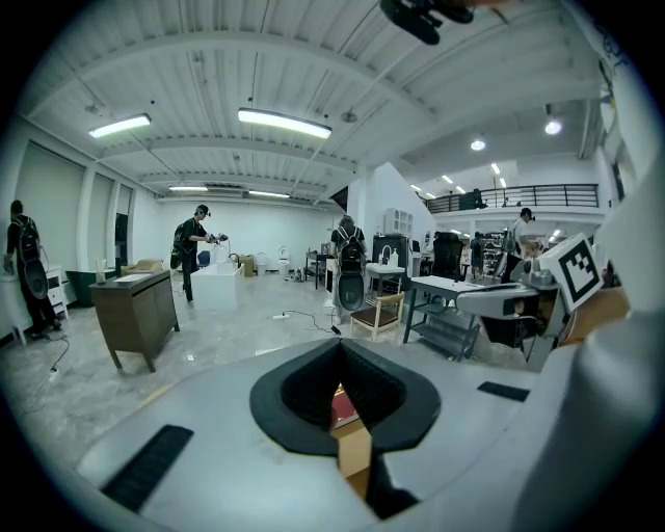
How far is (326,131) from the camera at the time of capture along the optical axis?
163.2cm

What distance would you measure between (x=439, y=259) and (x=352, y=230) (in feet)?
5.462

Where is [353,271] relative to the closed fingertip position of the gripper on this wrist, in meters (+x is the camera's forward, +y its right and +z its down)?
(1.763, 0.211, 0.041)

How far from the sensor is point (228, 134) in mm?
1872

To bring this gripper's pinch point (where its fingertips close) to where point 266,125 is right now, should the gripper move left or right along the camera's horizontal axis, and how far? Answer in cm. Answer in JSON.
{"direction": "left", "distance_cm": 107.0}

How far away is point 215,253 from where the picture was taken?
4320 mm

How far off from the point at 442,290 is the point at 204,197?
6.086m

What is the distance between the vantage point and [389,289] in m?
2.650

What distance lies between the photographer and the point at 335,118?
1.748 metres

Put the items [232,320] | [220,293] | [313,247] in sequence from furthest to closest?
[313,247] > [220,293] > [232,320]

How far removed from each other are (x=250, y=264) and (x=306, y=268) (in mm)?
1882

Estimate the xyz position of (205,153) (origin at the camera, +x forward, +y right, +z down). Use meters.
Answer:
(2.256, -2.684, -2.283)

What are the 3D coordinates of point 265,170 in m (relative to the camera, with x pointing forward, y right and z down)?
(3.418, -1.767, -2.347)

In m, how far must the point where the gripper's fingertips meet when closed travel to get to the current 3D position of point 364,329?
2.041

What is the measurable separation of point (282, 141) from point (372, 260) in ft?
9.057

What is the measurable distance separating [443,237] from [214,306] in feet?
13.038

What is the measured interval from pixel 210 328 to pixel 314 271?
335.4 cm

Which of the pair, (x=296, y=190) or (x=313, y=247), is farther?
(x=313, y=247)

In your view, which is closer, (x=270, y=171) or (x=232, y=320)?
(x=232, y=320)

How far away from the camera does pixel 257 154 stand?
2654 millimetres

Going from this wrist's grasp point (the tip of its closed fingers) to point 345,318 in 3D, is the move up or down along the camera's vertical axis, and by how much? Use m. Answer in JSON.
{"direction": "down", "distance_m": 0.744}

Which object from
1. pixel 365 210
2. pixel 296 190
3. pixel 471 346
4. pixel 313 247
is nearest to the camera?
pixel 471 346

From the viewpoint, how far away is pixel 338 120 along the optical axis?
1767mm

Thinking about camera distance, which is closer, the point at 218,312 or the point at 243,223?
the point at 218,312

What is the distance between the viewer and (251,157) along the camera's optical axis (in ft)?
9.043

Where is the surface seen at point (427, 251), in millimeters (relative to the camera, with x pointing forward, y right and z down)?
(4948, 3167, -412)

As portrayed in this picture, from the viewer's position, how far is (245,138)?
2.068 metres
